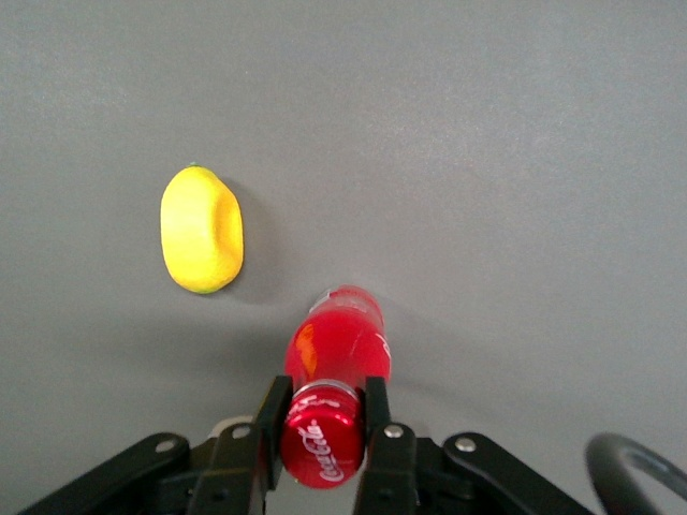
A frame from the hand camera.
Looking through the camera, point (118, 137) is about 29.7 cm away.
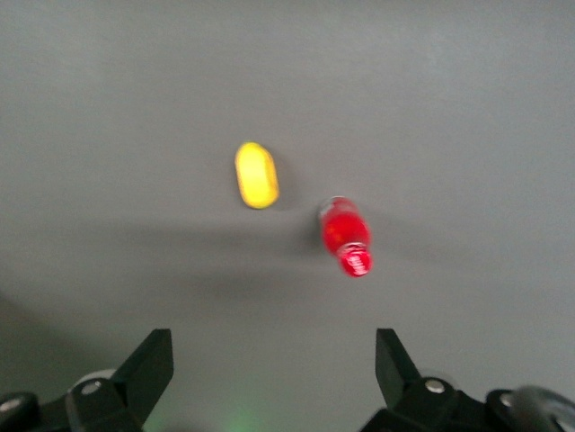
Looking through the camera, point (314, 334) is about 52.8 cm away.
